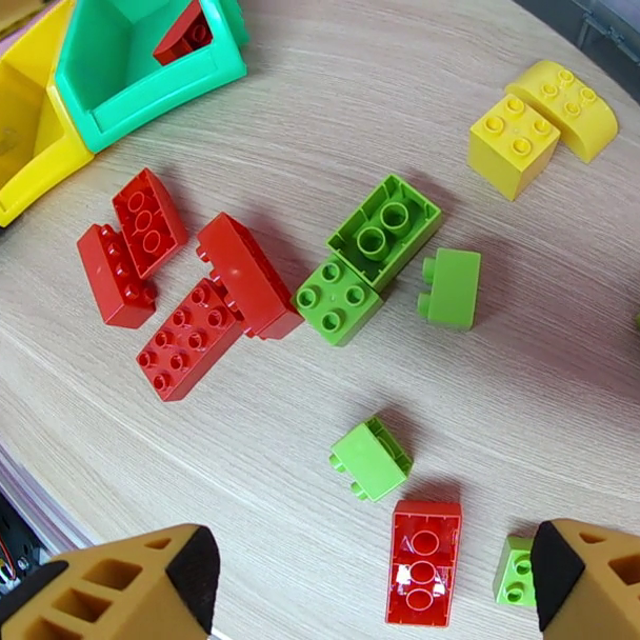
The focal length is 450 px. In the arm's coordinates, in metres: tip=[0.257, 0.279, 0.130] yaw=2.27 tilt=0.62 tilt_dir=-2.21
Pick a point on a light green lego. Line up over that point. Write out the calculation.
Light green lego: at (367, 452)
Going straight down, the gripper lands at: (413, 465)
Gap right in the picture ≈ -0.018 m
Gap up in the picture ≈ 0.010 m
Picture right, in the arm's axes = (cos(yaw), sin(yaw)) = (cos(2.27), sin(2.27)) = (-0.644, 0.765)
Picture up, in the arm's axes = (-sin(yaw), cos(yaw)) = (-0.765, -0.644)
Move = gap right × picture right + gap up × picture up = -0.018 × (-0.644, 0.765) + 0.010 × (-0.765, -0.644) = (0.004, -0.020) m
Goal = tip + move = (0.257, 0.279) + (0.004, -0.020) = (0.261, 0.259) m
Length of the move = √(0.004² + (-0.020)²) = 0.02040 m
Lined up already (within 0.02 m)? 0.02040 ≥ 0.02, so no
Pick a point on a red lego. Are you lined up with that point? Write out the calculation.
Red lego: at (426, 527)
Going straight down, the gripper lands at: (413, 465)
Gap right in the picture ≈ 0.007 m
Gap up in the picture ≈ -0.028 m
Picture right, in the arm's axes = (cos(yaw), sin(yaw)) = (cos(2.27), sin(2.27)) = (-0.644, 0.765)
Picture up, in the arm's axes = (-sin(yaw), cos(yaw)) = (-0.765, -0.644)
Move = gap right × picture right + gap up × picture up = 0.007 × (-0.644, 0.765) + (-0.028) × (-0.765, -0.644) = (0.017, 0.023) m
Goal = tip + move = (0.257, 0.279) + (0.017, 0.023) = (0.274, 0.302) m
Length of the move = √(0.017² + 0.023²) = 0.029 m
Lined up (within 0.02 m)? 0.029 ≥ 0.02, so no
